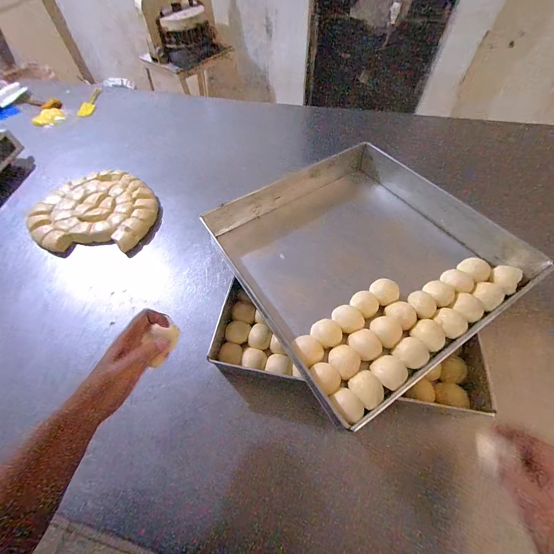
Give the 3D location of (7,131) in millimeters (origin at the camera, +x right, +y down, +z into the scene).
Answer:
(-742, -398, 735)

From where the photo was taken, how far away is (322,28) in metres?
1.68

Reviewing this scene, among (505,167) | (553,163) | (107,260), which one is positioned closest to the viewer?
(107,260)

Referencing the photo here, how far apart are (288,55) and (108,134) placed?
1.39 m

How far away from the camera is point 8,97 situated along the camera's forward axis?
97.2cm

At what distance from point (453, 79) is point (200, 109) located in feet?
5.04

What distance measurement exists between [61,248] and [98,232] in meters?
0.08

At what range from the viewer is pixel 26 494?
0.795 ft

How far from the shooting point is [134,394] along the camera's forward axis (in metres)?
0.43

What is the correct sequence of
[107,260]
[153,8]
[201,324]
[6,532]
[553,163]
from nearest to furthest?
[6,532]
[201,324]
[107,260]
[553,163]
[153,8]

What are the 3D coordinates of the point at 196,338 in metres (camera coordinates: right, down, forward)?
(-0.149, 0.113, 0.492)

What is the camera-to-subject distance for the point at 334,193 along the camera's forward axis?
614 mm

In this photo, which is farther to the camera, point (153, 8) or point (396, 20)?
point (396, 20)

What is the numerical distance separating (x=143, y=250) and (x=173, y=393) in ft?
1.09

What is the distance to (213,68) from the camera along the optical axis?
5.844 feet

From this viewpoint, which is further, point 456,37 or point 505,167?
point 456,37

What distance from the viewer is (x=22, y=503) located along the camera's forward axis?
24.2cm

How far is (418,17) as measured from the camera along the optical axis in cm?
158.2

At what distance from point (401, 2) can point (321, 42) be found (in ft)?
1.51

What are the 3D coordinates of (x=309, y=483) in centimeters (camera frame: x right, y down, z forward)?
(4.7, 29.8, 38.9)

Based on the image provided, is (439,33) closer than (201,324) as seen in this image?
No

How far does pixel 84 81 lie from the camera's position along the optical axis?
207.8cm

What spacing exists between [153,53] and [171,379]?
5.963 ft
